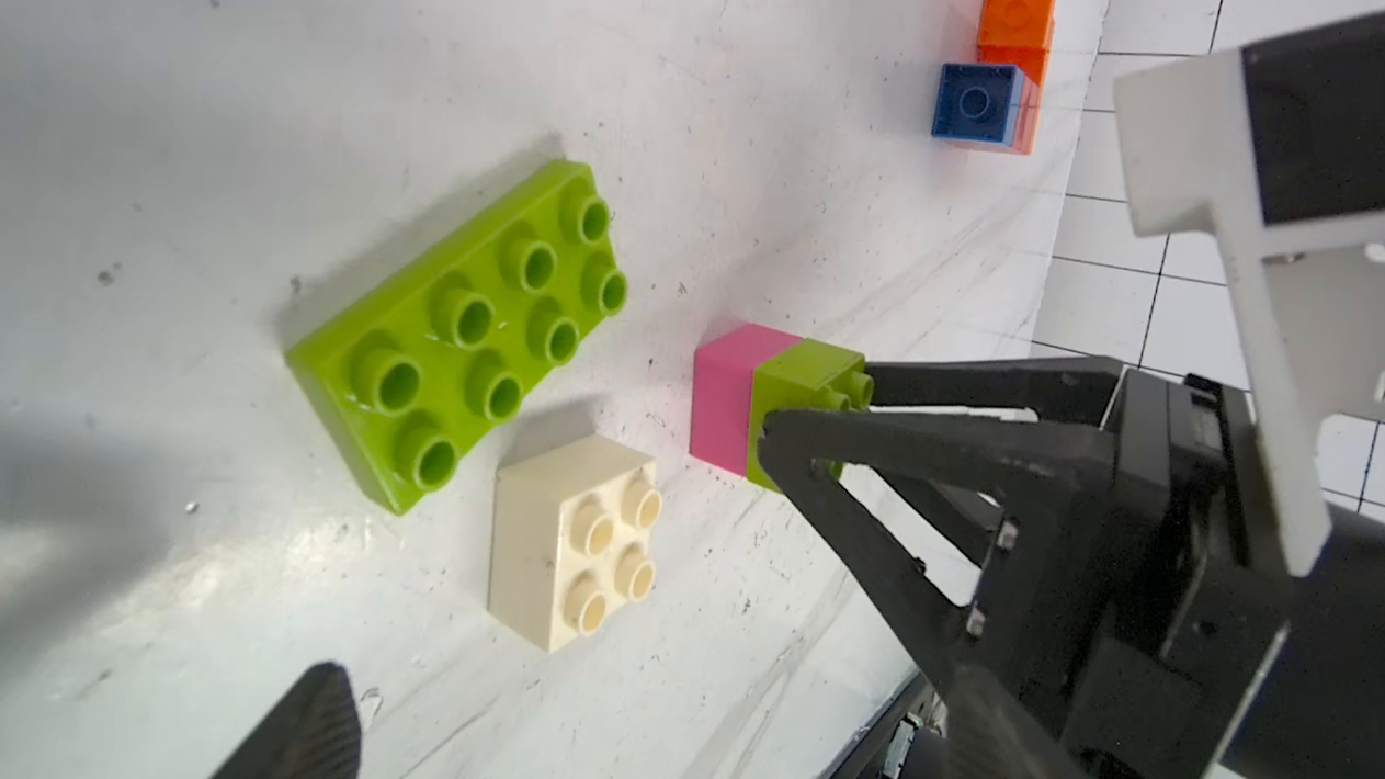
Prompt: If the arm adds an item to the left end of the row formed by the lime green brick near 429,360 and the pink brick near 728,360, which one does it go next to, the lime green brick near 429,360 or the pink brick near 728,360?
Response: The lime green brick

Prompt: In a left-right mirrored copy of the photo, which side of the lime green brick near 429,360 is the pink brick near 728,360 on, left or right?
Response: Left

